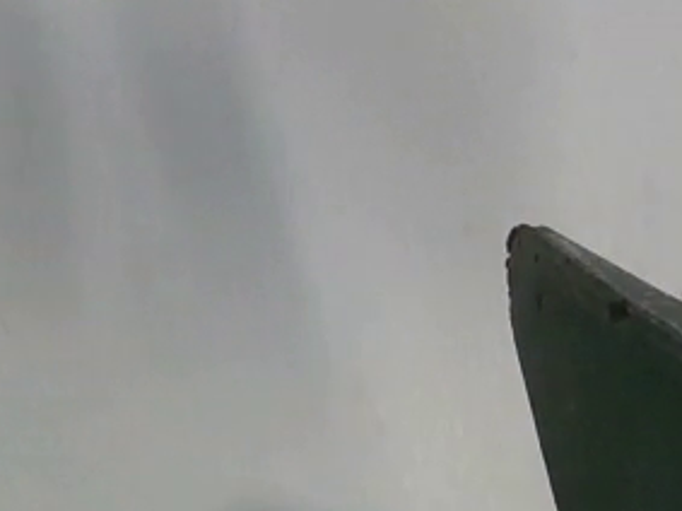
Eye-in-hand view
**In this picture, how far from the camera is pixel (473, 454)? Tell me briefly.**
Somewhere near 0.267 m.

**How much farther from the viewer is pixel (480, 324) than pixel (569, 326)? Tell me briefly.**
It's 0.136 m farther away.

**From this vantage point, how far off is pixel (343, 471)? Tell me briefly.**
Maybe 0.266 m.

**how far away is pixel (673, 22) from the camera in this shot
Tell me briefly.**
It's 0.252 m away.

